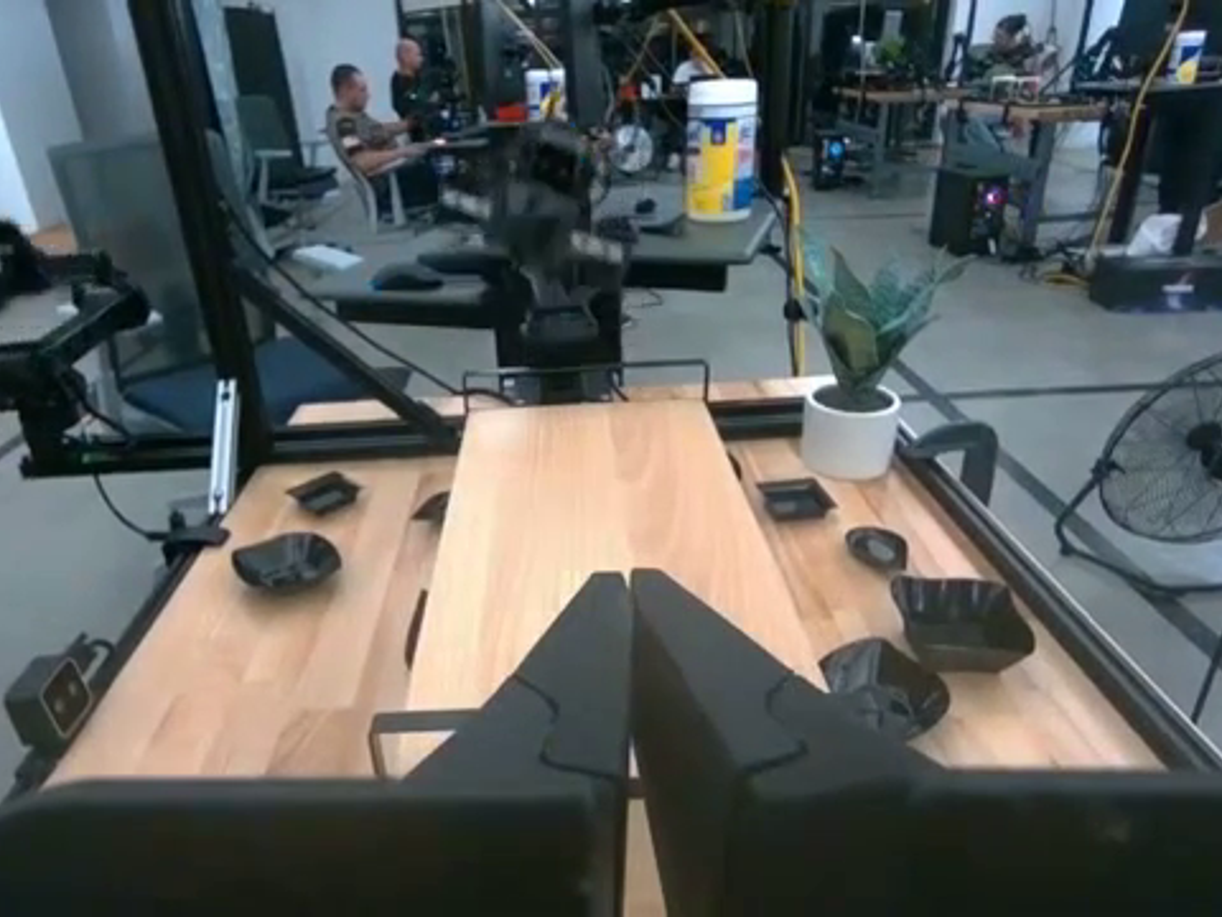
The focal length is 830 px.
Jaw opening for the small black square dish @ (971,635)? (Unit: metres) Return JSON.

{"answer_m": 0.083}

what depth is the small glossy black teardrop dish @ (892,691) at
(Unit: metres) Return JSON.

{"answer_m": 0.553}

